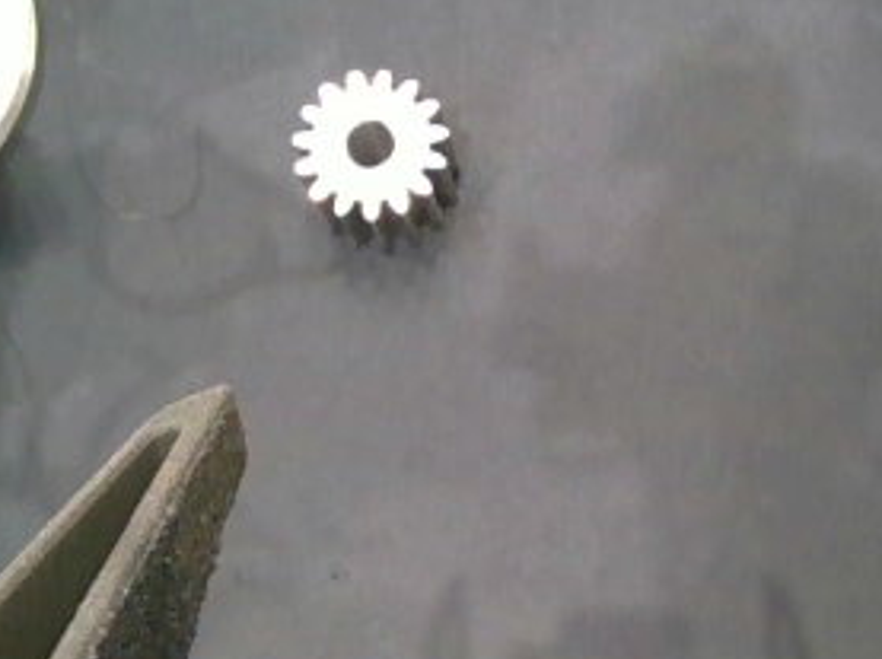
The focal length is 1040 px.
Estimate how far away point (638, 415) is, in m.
0.342
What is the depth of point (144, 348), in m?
0.353
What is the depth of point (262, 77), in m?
0.363
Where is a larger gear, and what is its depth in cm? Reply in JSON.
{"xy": [380, 167], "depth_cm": 32.4}
